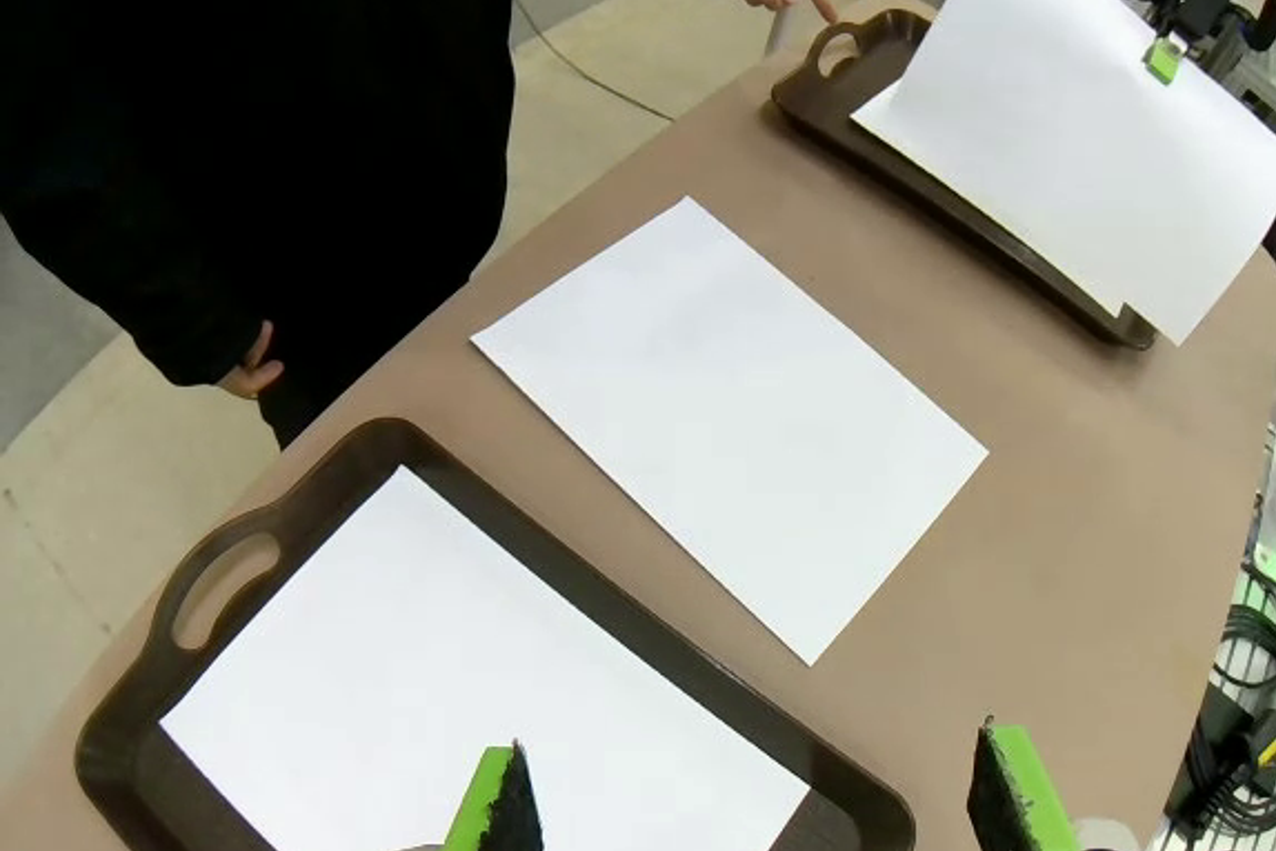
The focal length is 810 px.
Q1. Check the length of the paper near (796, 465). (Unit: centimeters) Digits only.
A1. 28.9

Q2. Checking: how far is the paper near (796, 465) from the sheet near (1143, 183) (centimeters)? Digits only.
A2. 34.4

